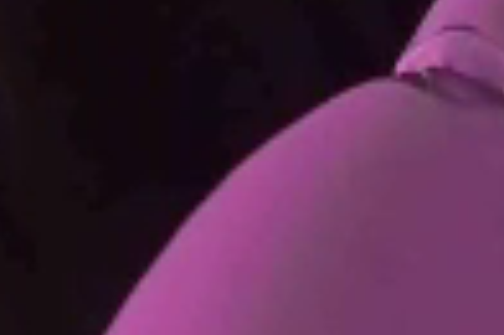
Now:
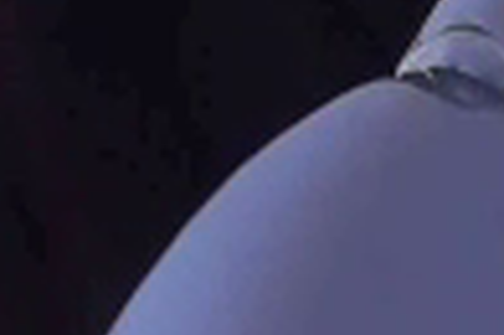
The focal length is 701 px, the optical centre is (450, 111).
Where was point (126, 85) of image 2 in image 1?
[120, 98]
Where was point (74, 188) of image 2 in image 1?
[69, 200]
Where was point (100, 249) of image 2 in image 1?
[94, 262]
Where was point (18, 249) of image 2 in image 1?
[12, 261]
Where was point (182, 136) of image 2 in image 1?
[176, 150]
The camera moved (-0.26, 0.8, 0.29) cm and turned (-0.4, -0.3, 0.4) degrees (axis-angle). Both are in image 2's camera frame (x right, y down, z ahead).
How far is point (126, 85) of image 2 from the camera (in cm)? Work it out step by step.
In image 1: (120, 98)
Lens distortion: too large to triangulate
Estimated depth ≈ 61.2 cm
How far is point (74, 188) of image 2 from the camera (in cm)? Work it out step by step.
In image 1: (69, 200)
Lens distortion: too large to triangulate
Estimated depth ≈ 60.6 cm
